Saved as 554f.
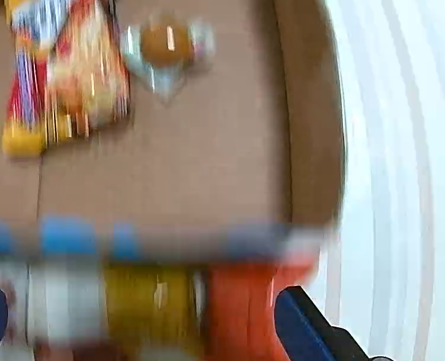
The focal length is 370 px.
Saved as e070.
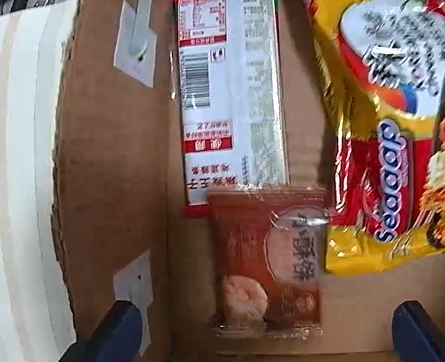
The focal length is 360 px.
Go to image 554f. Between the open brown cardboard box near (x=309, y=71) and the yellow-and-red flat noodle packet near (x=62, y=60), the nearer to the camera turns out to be the open brown cardboard box.
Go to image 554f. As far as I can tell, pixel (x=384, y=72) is 276 millimetres from the camera.
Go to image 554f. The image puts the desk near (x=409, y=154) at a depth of 267 millimetres.
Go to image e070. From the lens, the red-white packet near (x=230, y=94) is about 205 millimetres away.
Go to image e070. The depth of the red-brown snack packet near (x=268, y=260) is 202 millimetres.
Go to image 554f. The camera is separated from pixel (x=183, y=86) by 273 millimetres.
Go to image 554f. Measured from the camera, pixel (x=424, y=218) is 261 millimetres away.
